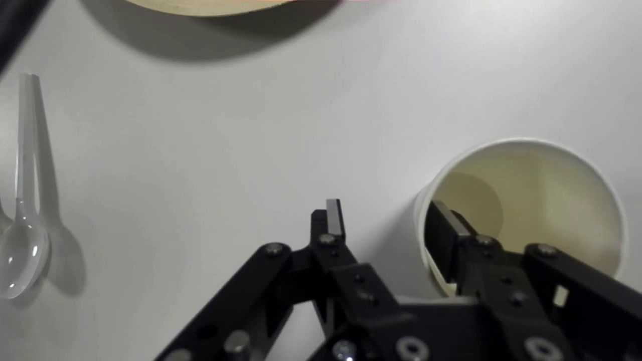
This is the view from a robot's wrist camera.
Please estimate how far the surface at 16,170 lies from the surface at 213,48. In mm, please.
approximately 175 millimetres
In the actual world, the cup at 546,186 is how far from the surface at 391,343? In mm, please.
approximately 132 millimetres
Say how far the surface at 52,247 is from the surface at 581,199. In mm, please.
approximately 334 millimetres
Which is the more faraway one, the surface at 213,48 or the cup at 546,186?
the surface at 213,48
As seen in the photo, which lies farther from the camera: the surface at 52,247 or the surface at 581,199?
the surface at 52,247
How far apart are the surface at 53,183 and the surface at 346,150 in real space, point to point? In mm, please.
approximately 219 millimetres
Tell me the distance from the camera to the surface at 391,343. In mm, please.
approximately 76 millimetres
